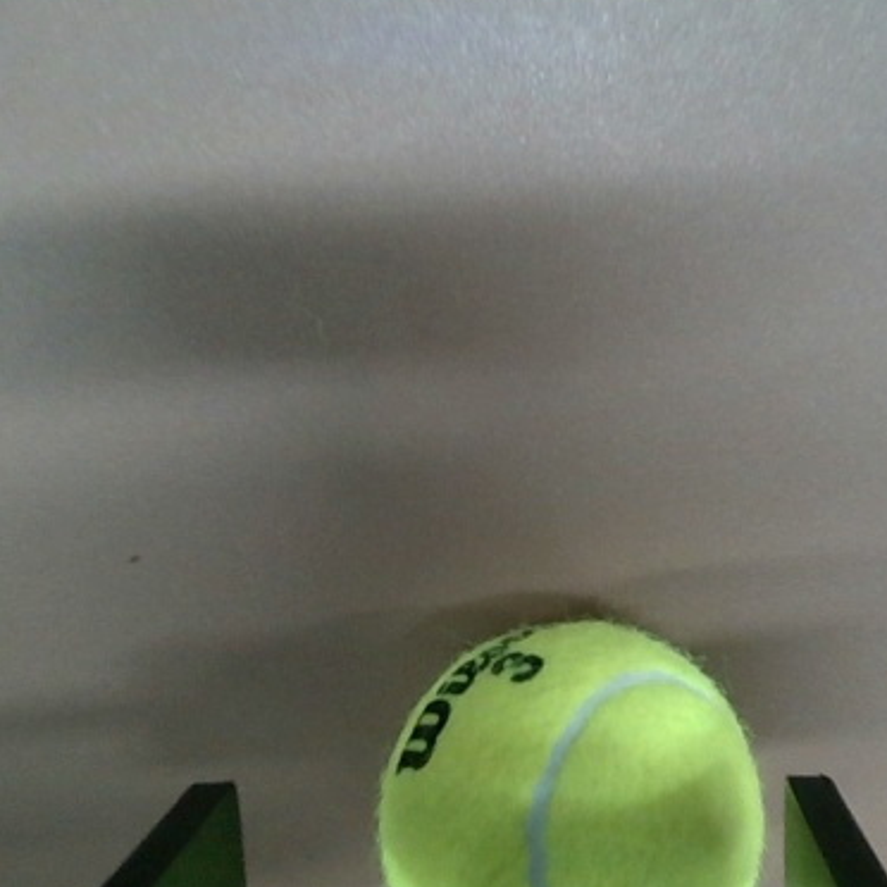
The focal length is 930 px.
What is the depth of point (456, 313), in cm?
17.1
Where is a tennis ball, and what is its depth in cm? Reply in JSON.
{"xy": [573, 816], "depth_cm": 14.5}
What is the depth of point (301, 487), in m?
0.180
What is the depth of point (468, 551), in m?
0.186
